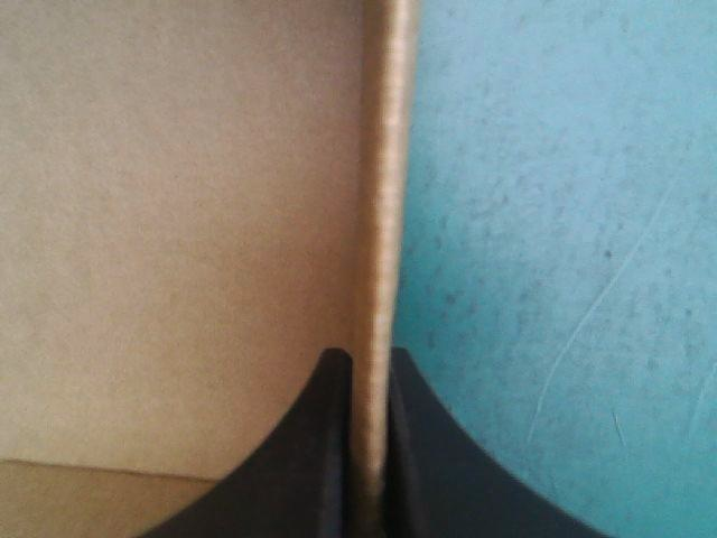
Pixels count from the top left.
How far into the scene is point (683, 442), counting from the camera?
Roughly 0.179 m from the viewpoint.
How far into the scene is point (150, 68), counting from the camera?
Roughly 0.161 m from the viewpoint.
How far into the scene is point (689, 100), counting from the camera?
Roughly 0.170 m from the viewpoint.
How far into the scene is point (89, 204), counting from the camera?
Roughly 0.169 m from the viewpoint.
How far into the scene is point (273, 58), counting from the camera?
Roughly 0.157 m from the viewpoint.
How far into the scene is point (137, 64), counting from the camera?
Roughly 0.161 m from the viewpoint.
